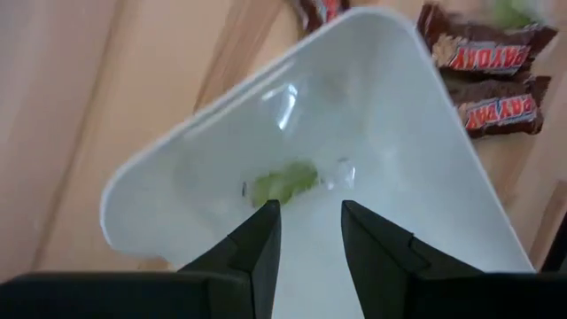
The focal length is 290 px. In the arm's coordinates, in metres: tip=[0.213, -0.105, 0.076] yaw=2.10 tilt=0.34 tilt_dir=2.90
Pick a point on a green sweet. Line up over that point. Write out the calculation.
Green sweet: at (283, 182)
Where the gripper would land: (273, 179)
Gap right in the picture ≈ 0.006 m
Gap up in the picture ≈ -0.001 m
Picture right, in the arm's axes = (cos(yaw), sin(yaw)) = (cos(2.10), sin(2.10)) = (-0.505, 0.863)
Picture up, in the arm's axes = (-sin(yaw), cos(yaw)) = (-0.863, -0.505)
Move = gap right × picture right + gap up × picture up = 0.006 × (-0.505, 0.863) + (-0.001) × (-0.863, -0.505) = (-0.002, 0.006) m
New position = tip + move = (0.213, -0.105) + (-0.002, 0.006) = (0.211, -0.099) m
Length of the move = √((-0.002)² + 0.006²) = 0.006 m
Lined up before moving (within 0.02 m)? 0.006 < 0.02, so yes
